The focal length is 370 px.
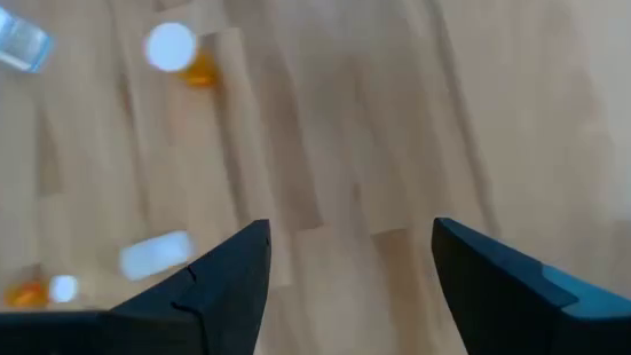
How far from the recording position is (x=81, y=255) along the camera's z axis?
401 millimetres

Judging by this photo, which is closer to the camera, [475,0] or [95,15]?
[475,0]

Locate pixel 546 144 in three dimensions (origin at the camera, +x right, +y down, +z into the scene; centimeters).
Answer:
(14.1, -2.0, 22.0)

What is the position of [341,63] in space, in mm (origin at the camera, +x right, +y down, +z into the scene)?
(28, -122, 392)

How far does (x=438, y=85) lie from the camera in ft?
1.26

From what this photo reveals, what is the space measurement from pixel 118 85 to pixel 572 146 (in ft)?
1.41

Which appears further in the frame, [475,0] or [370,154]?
[370,154]

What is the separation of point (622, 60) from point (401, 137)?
7.59 inches

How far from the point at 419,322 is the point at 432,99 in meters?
0.23

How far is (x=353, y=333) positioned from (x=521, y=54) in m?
0.29

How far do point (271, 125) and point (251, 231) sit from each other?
0.31 m

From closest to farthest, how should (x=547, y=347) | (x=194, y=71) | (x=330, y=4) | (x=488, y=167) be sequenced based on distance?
(x=547, y=347)
(x=488, y=167)
(x=194, y=71)
(x=330, y=4)

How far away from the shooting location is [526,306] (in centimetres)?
6.6

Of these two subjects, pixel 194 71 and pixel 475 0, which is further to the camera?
pixel 194 71

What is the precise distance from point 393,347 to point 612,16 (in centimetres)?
32.4

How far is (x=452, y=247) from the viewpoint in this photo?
0.302 feet

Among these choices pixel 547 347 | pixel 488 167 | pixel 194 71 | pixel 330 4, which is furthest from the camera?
pixel 330 4

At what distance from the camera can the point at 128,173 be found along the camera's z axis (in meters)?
0.40

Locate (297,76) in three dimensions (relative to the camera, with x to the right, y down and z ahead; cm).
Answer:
(-2.0, -10.9, 39.5)

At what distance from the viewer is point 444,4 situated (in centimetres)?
23.2

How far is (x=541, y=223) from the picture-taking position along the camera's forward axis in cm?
21.8

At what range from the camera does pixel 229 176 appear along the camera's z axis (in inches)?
15.50

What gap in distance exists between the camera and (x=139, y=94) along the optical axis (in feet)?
1.34
